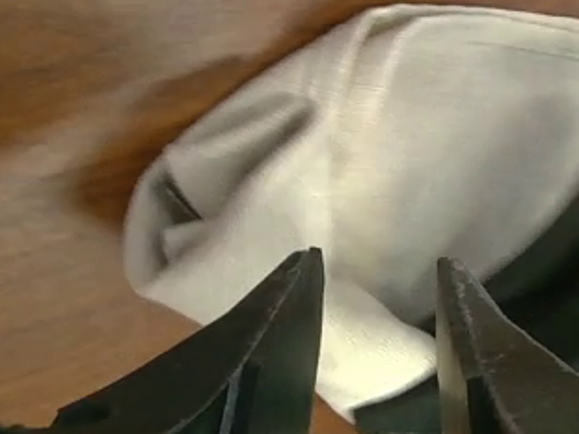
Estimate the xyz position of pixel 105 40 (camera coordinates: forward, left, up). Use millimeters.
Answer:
(177, 43, 42)

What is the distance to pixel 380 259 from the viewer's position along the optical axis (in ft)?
0.82

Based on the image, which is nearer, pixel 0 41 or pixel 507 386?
pixel 507 386

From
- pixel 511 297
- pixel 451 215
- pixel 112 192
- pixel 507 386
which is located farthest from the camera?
pixel 451 215

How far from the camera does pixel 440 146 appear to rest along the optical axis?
24.4cm

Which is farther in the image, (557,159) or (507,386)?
(557,159)

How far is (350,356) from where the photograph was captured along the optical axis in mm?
233

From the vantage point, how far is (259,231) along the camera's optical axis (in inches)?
8.03

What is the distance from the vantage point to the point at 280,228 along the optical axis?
21.0 centimetres

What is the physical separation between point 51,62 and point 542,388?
136mm

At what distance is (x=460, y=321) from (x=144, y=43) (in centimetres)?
11.4

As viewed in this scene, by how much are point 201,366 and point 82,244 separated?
0.11 meters

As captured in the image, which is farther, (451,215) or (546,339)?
(451,215)

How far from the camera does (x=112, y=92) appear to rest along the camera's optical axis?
18.4 centimetres

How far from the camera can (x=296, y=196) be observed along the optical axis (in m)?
0.21

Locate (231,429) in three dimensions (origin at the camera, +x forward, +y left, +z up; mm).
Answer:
(77, 5, -21)

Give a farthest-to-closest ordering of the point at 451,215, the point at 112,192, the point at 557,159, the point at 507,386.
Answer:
the point at 557,159, the point at 451,215, the point at 112,192, the point at 507,386

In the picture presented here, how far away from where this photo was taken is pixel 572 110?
0.28 m

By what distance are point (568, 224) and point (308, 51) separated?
9.2 centimetres

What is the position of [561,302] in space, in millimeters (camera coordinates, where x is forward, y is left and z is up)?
(207, -80, -26)

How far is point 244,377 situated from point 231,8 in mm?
124

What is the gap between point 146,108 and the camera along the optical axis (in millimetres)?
190

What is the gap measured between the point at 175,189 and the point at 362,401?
9.9cm
